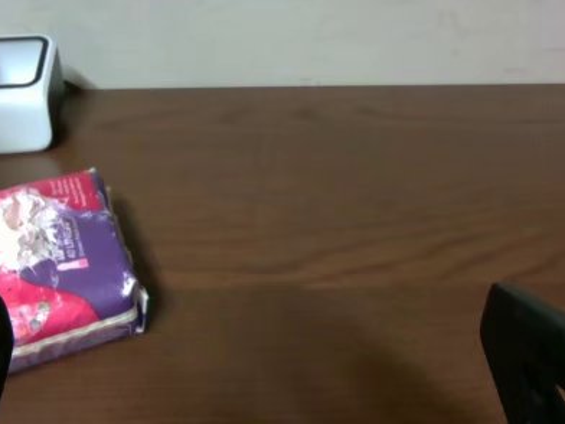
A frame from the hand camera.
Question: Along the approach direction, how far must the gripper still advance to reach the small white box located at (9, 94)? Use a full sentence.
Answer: Along the gripper's pointing direction, the small white box located at (9, 94) lies ahead of the fingertips by 14.2 inches.

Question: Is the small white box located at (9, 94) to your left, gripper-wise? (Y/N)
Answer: Y

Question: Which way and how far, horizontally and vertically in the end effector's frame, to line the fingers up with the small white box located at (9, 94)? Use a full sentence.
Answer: The alignment correction needed for the small white box located at (9, 94) in gripper coordinates is 8.7 inches left and 2.2 inches down.

